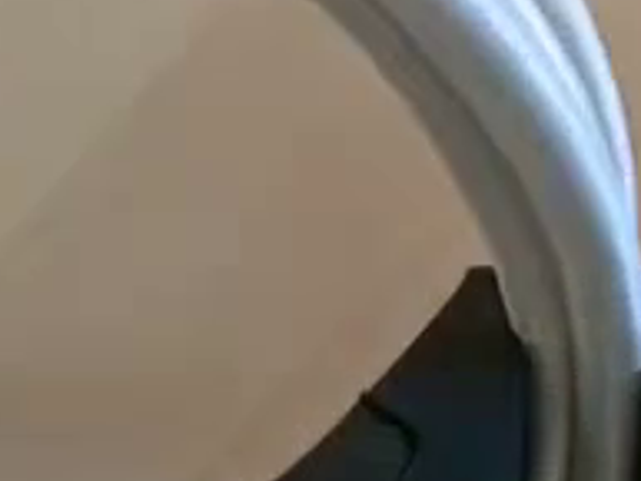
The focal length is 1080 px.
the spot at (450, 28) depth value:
7.6 cm
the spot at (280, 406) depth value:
17.2 cm
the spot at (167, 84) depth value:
15.5 cm
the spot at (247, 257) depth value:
16.4 cm
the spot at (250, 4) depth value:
15.2 cm
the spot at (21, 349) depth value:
16.5 cm
